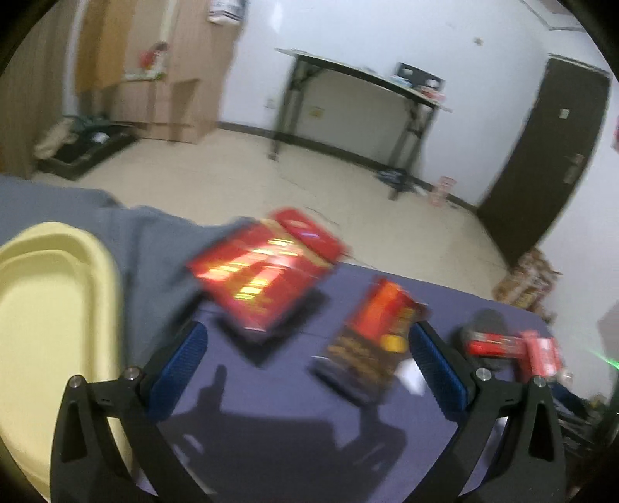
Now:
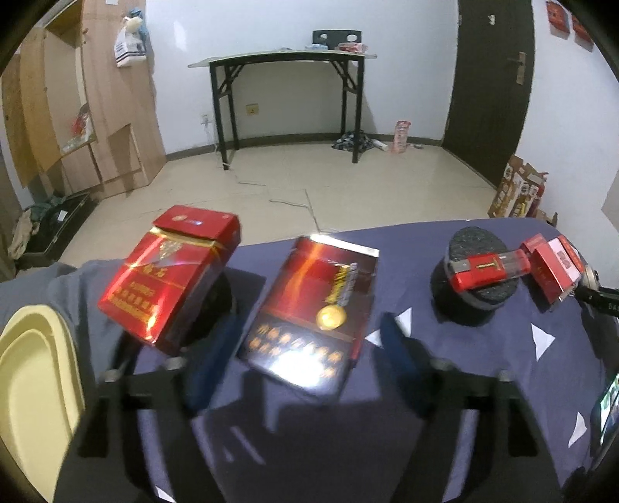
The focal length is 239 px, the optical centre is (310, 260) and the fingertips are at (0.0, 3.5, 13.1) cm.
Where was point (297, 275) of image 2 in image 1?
[377, 306]
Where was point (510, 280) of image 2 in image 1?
[506, 359]
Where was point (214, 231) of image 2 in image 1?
[329, 252]
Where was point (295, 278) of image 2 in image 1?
[375, 307]
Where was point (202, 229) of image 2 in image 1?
[319, 245]
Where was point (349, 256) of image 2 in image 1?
[410, 303]
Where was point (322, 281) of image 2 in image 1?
[390, 315]
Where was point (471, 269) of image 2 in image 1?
[483, 341]
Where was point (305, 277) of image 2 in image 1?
[383, 309]
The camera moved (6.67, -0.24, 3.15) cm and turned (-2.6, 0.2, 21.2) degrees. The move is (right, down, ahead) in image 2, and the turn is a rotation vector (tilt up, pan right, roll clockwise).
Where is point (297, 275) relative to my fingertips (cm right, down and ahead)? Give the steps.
Same point in image 1: (377, 306)
Lens distortion: small
Corrected for the turn = (377, 306) rotated by (2.6, -0.2, -21.2) degrees = (386, 268)
Disparity in x = 386 - 297 = 89 px
Pixels from centre = 386 - 310 = 76 px
Depth = (focal length * move right - pixels from centre * move ahead) / disparity = (239 * 6.67 - 76 * 3.15) / 89 = (1594.13 - 239.4) / 89 = 1354.73 / 89 = 15.2 cm
Right of the camera = (x - centre x) * depth / focal length = (297 - 310) * 15.2 / 239 = -0.8 cm
Down from the camera = (y - centre y) * depth / focal length = (275 - 260) * 15.2 / 239 = 1.0 cm
Offset = (right, down, depth) - fingertips = (-0.8, 1.0, 15.2) - (0.0, 3.5, 13.1) = (-0.8, -2.5, 2.1) cm
Between the fingers? no
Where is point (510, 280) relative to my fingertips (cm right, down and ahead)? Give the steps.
Same point in image 1: (506, 359)
Lens distortion: too large to triangulate
Depth by eye ~ 16.0 cm
Right of the camera ~ 18.2 cm
Down from the camera ~ 1.9 cm
Offset = (right, down, depth) - fingertips = (18.2, 1.9, 16.0) - (0.0, 3.5, 13.1) = (18.2, -1.6, 2.9) cm
Between the fingers? no
